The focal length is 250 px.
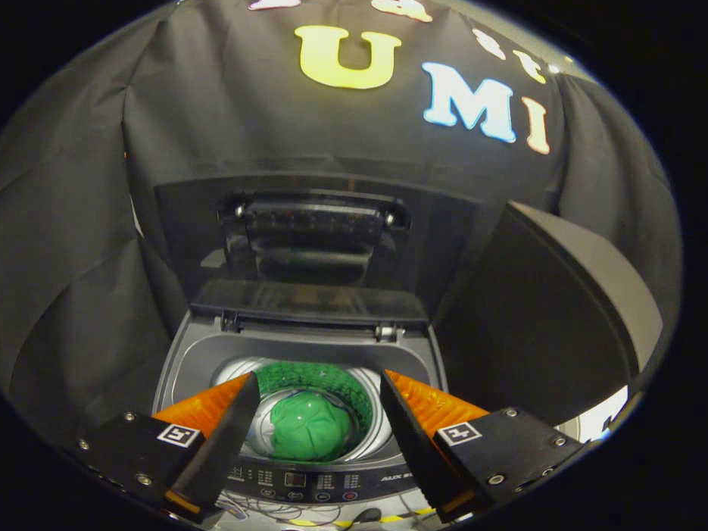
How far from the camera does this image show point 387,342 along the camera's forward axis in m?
0.35

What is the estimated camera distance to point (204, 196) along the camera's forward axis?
0.21 m

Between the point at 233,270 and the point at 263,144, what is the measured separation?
18.90 inches

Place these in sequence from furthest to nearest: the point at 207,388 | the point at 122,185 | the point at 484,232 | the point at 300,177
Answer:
the point at 484,232 → the point at 122,185 → the point at 207,388 → the point at 300,177

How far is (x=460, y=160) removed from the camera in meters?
0.70

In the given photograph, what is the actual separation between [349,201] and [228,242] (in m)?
0.14

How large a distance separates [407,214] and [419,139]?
583 millimetres

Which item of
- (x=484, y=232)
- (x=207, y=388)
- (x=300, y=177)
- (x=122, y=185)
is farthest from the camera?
(x=484, y=232)

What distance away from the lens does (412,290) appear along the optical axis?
12.29 inches

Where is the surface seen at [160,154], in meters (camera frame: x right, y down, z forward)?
(-0.468, -0.331, 0.416)

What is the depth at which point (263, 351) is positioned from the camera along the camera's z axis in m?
0.34

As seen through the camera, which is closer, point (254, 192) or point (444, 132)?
point (254, 192)

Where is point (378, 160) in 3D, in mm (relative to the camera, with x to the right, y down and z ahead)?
(80, -356, 673)

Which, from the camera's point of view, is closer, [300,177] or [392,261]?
[300,177]

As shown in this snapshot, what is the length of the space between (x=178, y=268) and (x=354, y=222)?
22.7 cm

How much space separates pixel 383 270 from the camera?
0.29 metres

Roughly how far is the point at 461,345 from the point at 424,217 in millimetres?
273

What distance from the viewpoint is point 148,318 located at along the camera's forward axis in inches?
20.89

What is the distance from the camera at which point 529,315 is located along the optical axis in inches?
9.28

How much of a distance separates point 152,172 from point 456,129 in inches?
35.39

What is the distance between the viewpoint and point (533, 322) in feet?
0.74

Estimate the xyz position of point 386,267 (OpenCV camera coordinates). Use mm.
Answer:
(38, 2, 284)
